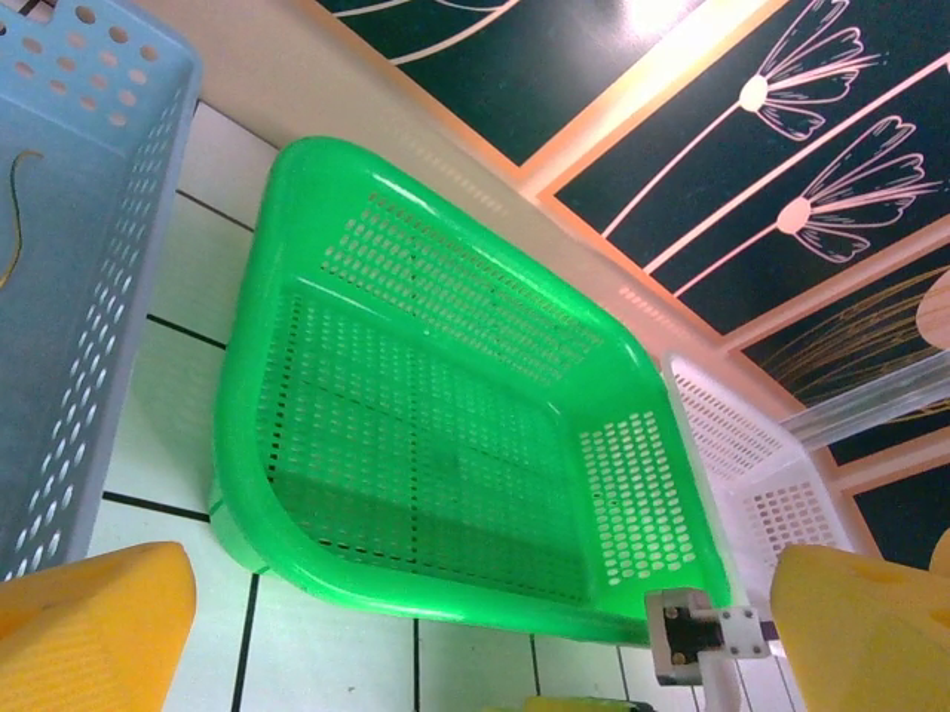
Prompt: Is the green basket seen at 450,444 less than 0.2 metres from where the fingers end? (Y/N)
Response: N

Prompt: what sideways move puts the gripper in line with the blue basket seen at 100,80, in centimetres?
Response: 19.9 left

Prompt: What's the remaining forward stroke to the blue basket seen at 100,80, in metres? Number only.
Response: 0.270

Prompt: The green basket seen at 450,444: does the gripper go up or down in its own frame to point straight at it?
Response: down

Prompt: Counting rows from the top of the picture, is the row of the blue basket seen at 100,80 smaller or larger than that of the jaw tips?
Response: smaller

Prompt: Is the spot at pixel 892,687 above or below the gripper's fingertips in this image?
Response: below

